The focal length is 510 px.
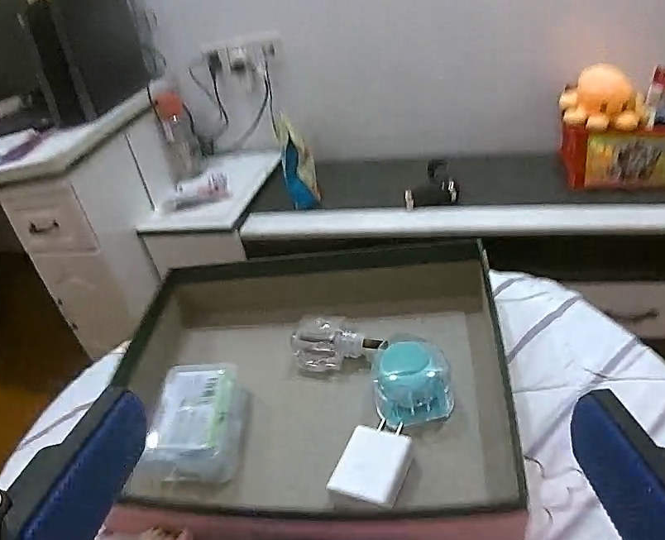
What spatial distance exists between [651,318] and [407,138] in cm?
79.8

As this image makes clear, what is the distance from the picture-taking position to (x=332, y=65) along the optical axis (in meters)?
1.281

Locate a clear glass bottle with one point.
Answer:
(324, 345)

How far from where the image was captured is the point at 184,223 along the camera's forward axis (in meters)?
1.243

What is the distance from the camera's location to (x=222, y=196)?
1295 millimetres

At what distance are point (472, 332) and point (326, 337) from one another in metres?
0.116

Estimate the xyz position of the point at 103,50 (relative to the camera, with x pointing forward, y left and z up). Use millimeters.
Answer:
(1169, 613, 572)

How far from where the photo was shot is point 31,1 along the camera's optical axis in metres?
0.984

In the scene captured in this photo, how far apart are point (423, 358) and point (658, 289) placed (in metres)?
0.950

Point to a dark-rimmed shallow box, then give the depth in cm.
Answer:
[510,427], 27.6 cm

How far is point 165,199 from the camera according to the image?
1371 millimetres

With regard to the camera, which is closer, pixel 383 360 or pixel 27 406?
pixel 383 360

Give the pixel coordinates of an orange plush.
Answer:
(605, 93)

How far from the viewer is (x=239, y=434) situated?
13.82 inches

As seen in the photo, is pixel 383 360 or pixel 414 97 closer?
pixel 383 360

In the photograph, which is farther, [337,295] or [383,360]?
[337,295]

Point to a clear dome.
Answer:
(411, 378)

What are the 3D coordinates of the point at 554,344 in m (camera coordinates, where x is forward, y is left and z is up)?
(0.365, -0.170, -0.059)

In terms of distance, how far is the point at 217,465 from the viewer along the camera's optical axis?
314 mm

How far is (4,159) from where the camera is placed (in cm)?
114.4

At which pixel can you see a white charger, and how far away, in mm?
[371,466], 293 mm

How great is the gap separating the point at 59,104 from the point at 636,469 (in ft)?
4.608

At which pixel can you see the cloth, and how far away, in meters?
(654,395), 0.304 meters
